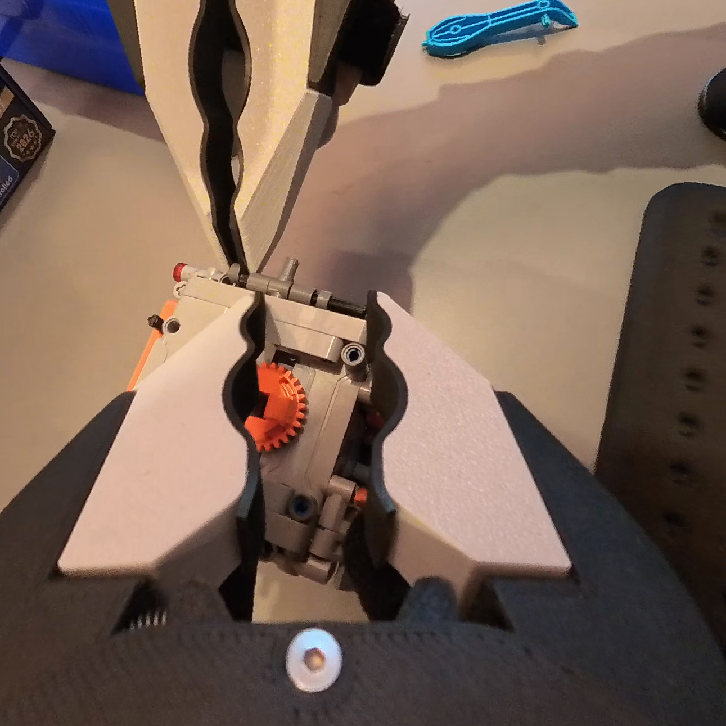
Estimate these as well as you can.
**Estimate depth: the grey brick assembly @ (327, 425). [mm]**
143

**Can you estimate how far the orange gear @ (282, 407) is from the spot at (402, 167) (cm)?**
21

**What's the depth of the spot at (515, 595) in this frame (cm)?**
6

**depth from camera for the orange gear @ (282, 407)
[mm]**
140

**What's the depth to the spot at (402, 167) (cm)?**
29

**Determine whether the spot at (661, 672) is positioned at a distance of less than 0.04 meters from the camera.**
no

